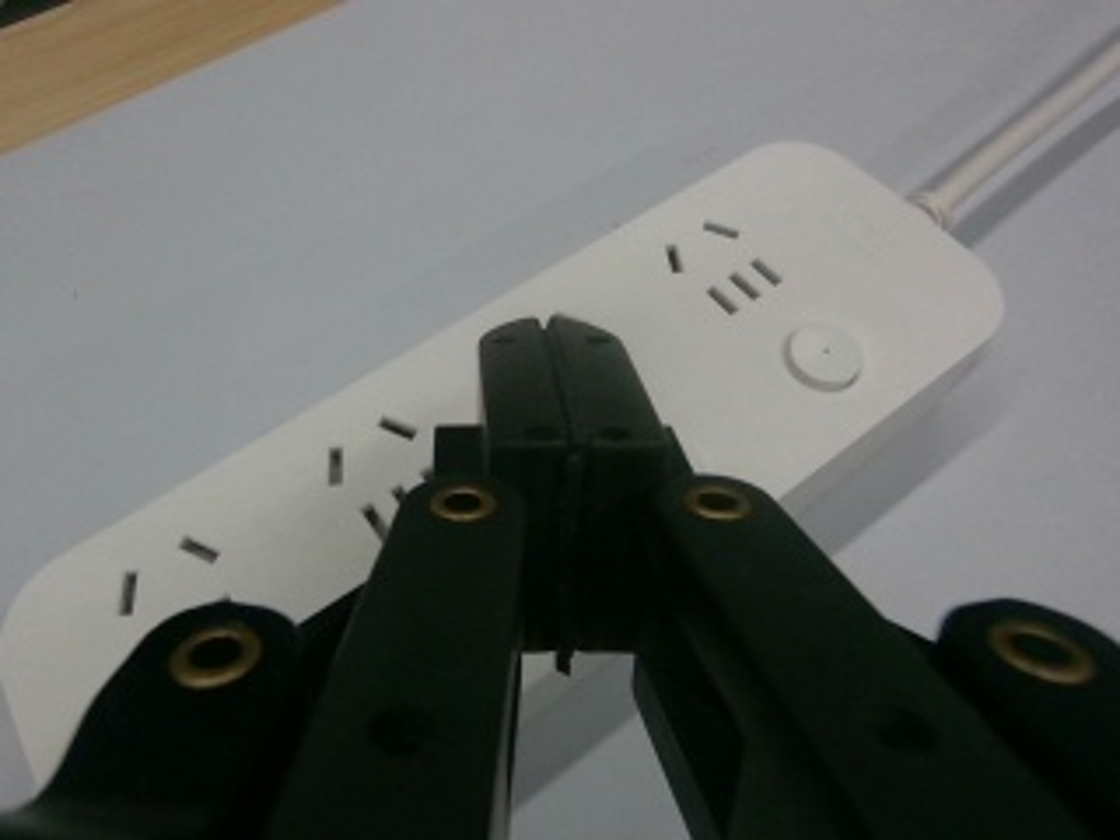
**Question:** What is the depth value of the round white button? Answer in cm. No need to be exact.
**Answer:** 15 cm or so.

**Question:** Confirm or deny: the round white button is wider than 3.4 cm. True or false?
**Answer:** False.

